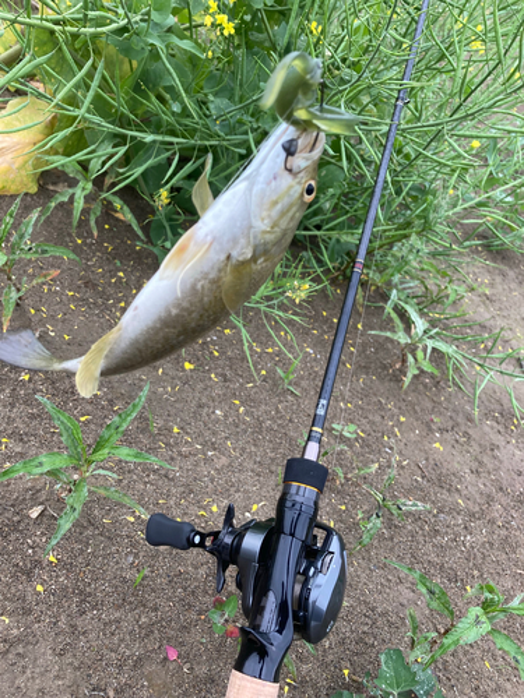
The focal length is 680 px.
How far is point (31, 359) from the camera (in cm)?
38.4
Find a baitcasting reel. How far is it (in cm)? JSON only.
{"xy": [260, 556], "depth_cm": 37.5}
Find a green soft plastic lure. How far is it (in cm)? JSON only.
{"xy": [302, 97], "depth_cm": 28.0}
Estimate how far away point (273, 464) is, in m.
0.643
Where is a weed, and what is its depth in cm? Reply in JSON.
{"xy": [382, 504], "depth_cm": 61.1}
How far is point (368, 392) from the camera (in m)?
0.791
